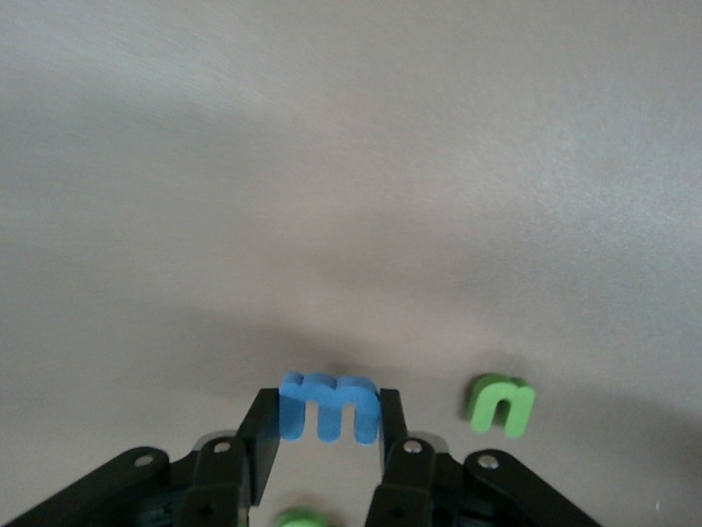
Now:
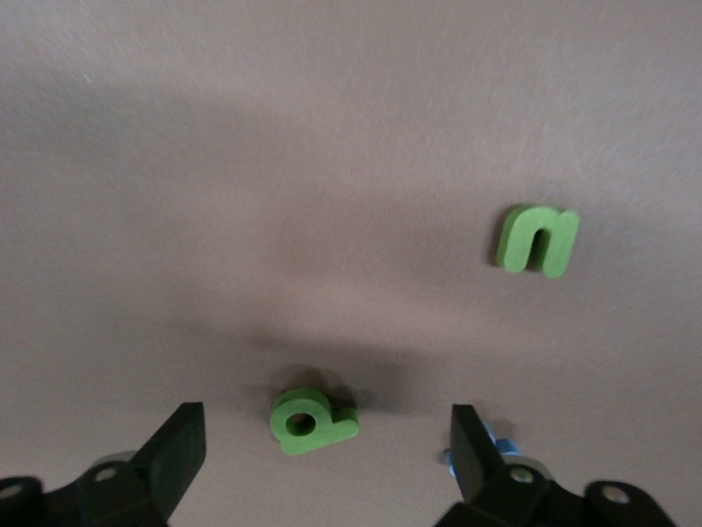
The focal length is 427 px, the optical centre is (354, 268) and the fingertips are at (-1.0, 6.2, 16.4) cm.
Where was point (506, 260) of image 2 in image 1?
[473, 422]
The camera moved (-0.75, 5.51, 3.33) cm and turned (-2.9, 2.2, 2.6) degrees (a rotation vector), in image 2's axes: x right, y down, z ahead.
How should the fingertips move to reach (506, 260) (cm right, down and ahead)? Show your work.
In image 1: (473, 422)
Lens distortion: small
Without the rotation = (473, 422) rotated by (2.9, -2.2, -2.6) degrees = (460, 392)
Shift in y = 392 − 260 = 132 px
Pixels from centre = 392 − 268 = 124 px
Depth = (focal length × move down − pixels from centre × move ahead) ÷ shift = (427 × 5.51 − 124 × 3.33) ÷ 132 = (2352.77 − 412.92) ÷ 132 = 1939.85 ÷ 132 = 14.7 cm
Right of the camera = (x − centre x) × depth ÷ focal length = (506 − 354) × 14.7 ÷ 427 = 5.2 cm
Down from the camera = (y − centre y) × depth ÷ focal length = (260 − 268) × 14.7 ÷ 427 = -0.3 cm
From the fingertips = (right, down, depth) − fingertips = (5.2, -0.3, 14.7) − (-1.0, 6.2, 16.4) = (6.2, -6.5, -1.7) cm
If I closed now, would that point be between the fingertips? no
